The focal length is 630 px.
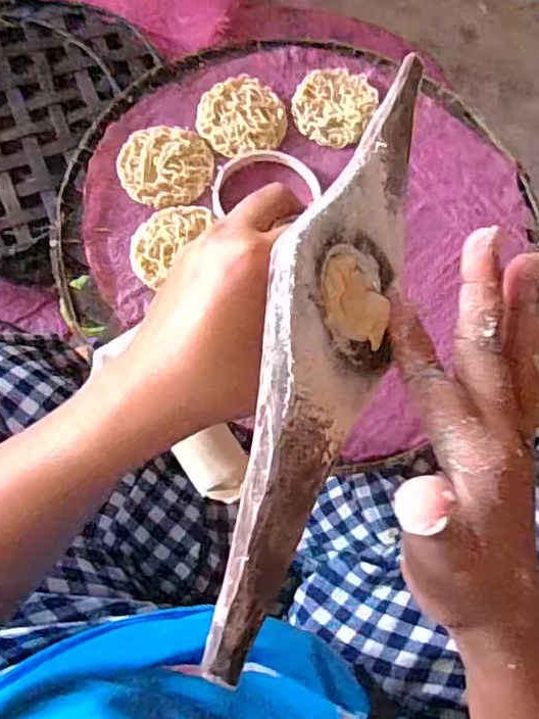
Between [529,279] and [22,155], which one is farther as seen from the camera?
[22,155]

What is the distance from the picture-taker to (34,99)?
0.745 m

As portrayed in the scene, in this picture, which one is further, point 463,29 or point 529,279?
point 463,29

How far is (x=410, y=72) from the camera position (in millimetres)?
318

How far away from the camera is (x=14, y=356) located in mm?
490

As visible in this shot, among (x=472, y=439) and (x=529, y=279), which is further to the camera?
(x=529, y=279)

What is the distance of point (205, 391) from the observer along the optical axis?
253 millimetres

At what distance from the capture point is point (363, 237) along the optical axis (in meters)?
0.263

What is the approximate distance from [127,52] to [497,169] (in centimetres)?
50.5

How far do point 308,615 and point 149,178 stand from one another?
0.359 metres

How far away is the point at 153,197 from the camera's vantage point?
0.499 metres

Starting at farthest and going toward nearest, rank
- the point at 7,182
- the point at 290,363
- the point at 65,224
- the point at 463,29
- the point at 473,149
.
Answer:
the point at 463,29 → the point at 7,182 → the point at 473,149 → the point at 65,224 → the point at 290,363

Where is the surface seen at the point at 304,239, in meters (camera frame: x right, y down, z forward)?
(0.013, -0.045, 0.236)

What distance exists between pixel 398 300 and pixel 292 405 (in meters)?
0.070

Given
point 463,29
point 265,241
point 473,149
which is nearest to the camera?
point 265,241

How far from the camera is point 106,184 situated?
502 millimetres

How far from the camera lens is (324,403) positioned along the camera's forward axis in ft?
0.755

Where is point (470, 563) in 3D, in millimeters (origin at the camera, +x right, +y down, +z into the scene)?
(70, 71, 225)

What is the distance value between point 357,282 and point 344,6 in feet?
2.600

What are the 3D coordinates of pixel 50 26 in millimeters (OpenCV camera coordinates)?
(-280, -427, 783)

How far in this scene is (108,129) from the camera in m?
0.518

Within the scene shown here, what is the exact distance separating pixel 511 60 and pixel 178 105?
22.52 inches

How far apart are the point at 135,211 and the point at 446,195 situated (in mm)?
256
